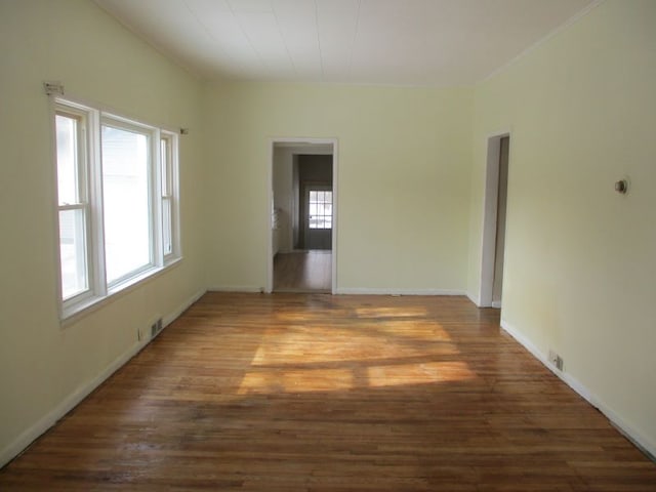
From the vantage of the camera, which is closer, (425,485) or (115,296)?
(425,485)

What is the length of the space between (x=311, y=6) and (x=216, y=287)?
4.02 m

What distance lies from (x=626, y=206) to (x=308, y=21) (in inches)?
103

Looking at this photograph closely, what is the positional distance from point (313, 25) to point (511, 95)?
7.21ft

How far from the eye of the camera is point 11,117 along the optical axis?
2447mm

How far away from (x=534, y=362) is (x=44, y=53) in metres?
4.14

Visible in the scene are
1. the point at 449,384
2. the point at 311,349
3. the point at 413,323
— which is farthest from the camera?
the point at 413,323

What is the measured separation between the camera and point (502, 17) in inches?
139

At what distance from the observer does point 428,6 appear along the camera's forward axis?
3.36m

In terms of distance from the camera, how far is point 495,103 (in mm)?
5301

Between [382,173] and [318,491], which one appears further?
[382,173]

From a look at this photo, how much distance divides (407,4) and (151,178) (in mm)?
2862

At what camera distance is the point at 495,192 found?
569cm

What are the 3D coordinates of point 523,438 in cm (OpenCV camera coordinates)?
(115, 113, 283)

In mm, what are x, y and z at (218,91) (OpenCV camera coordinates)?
(-1389, -1962, 6109)

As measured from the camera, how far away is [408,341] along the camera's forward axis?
4531mm

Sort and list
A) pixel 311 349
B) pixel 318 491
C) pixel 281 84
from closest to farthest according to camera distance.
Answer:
pixel 318 491, pixel 311 349, pixel 281 84

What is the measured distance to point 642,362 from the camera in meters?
2.74

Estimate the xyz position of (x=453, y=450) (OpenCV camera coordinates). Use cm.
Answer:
(70, 115, 269)

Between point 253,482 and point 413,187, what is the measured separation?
4.57 metres

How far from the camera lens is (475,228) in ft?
19.9

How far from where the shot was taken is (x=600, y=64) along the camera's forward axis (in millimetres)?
3193

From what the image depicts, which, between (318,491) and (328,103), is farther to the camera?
(328,103)
